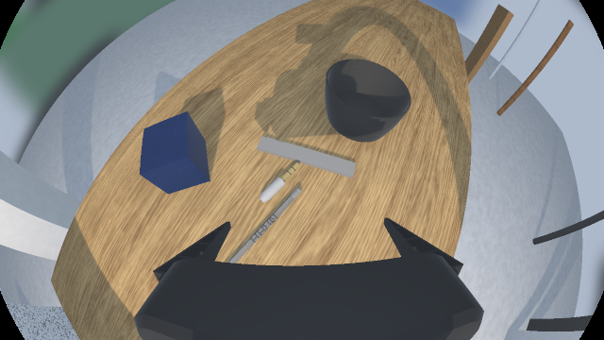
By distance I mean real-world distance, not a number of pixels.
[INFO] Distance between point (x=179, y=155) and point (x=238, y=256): 5 in
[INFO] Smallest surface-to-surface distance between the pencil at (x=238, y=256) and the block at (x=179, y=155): 3 in
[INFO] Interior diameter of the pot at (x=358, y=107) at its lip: 4 in
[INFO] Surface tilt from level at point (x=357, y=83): 79°
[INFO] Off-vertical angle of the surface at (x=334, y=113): 9°
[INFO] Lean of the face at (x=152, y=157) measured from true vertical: 90°
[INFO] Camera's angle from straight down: 25°
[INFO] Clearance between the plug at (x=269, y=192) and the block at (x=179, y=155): 3 in
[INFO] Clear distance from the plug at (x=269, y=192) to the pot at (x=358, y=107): 3 in
